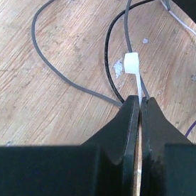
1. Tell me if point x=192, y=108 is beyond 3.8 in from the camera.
yes
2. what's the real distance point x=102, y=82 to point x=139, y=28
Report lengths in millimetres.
It comes to 62 mm.
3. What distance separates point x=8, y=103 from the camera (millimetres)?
Maybe 245 mm.
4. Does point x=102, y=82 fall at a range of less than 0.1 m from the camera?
no
